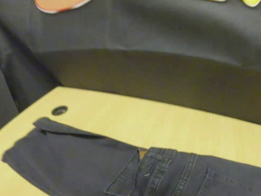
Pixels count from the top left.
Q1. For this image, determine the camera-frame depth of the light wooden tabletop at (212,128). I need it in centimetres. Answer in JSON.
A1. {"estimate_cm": 40.2}

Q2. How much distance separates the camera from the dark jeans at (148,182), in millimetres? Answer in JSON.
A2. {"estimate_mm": 247}

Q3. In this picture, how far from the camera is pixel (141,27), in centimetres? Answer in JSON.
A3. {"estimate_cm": 38.6}

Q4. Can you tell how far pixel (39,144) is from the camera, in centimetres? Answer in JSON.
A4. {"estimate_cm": 34.2}

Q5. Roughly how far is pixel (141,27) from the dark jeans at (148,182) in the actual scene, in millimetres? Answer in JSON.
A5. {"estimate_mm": 380}

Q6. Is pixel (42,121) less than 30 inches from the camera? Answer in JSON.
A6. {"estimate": true}

